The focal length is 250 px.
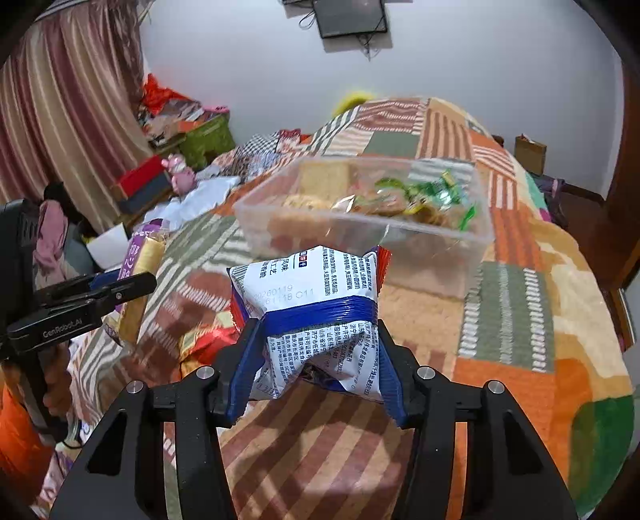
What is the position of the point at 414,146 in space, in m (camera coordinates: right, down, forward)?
(0.215, -0.252, 0.448)

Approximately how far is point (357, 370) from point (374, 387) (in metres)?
0.011

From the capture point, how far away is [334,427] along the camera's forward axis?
135mm

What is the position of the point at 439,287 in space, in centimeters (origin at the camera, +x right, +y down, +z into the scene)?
(11.6, 2.0, 20.5)

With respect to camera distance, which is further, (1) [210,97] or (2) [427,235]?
(1) [210,97]

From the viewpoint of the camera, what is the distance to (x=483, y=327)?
0.169 meters

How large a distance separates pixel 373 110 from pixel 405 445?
71.3 cm

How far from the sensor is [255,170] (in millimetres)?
1005

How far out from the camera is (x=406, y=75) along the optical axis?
1071mm

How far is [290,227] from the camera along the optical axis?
9.57 inches

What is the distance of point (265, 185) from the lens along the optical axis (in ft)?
0.967

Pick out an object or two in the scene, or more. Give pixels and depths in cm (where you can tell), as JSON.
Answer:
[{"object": "clear tub", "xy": [360, 228]}, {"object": "crumpled blue-and-white bag", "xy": [310, 316], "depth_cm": 10.4}]

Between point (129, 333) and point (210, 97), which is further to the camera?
point (210, 97)

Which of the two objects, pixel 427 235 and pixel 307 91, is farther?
pixel 307 91

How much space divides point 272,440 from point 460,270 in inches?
7.63

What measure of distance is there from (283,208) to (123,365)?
0.265 m

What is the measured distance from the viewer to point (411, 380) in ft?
0.235

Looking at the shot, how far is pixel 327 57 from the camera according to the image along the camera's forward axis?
1.115 metres
